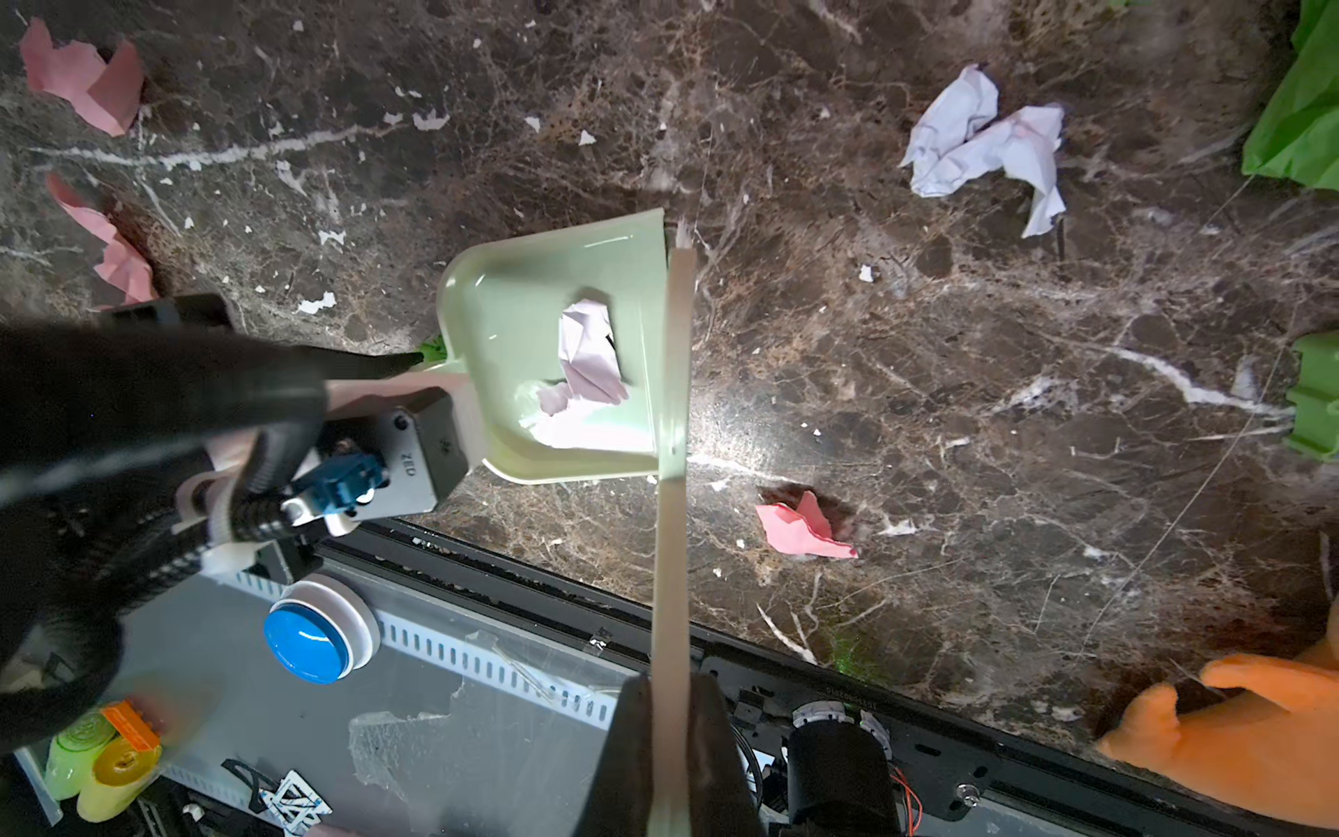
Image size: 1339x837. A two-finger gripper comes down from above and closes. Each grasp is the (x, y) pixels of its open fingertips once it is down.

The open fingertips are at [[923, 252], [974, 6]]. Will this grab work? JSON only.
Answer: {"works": true}

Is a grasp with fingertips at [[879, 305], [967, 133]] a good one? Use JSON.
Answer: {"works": false, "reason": "finger_hits_object"}

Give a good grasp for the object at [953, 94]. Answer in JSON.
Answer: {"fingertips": [[954, 230], [1046, 68]]}

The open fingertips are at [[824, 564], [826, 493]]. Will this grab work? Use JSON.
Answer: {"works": true}

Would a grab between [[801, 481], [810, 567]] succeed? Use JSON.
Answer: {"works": true}

